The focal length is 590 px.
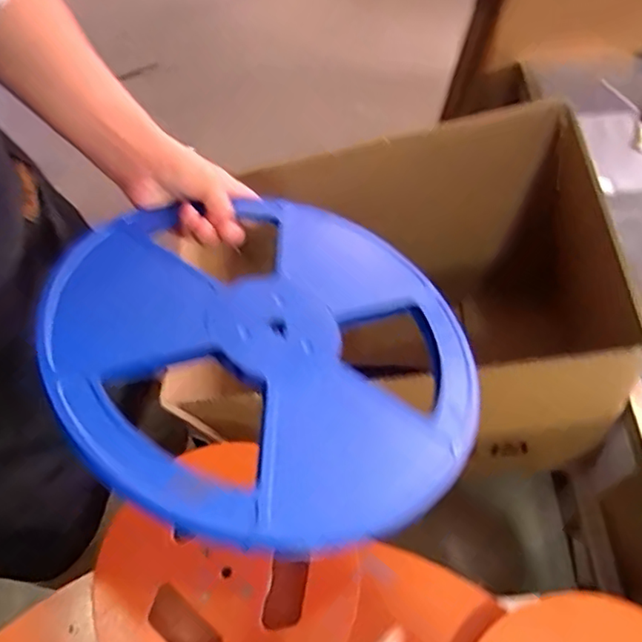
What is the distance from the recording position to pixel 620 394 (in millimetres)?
689

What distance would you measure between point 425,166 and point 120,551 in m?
0.789

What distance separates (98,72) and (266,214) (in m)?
0.177

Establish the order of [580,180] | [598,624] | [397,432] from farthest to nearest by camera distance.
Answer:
[580,180] → [598,624] → [397,432]

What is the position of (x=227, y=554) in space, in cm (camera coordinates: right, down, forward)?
(-10.0, 24.9, 62.5)

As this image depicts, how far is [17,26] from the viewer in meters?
0.430

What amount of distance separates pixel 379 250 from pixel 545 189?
455 mm

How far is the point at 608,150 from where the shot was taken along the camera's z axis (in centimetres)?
102.4

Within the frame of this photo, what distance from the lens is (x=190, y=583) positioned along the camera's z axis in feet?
1.999

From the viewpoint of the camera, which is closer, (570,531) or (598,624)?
(598,624)

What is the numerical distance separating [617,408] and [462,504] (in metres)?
0.588

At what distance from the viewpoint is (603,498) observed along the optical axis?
983 millimetres

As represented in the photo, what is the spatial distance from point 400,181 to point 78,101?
0.736 metres

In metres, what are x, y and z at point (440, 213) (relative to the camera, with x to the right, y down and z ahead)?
(0.218, -0.195, 1.067)

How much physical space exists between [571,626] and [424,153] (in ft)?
2.509

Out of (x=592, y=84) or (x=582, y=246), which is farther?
(x=592, y=84)

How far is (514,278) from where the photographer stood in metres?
0.991

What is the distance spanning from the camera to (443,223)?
1068mm

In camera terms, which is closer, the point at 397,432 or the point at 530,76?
the point at 397,432

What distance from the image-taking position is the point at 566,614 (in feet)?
1.920

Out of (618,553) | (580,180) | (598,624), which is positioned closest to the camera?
(598,624)

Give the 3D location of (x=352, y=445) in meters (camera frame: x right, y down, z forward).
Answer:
(0.022, 0.086, 0.403)

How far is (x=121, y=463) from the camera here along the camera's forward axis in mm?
343
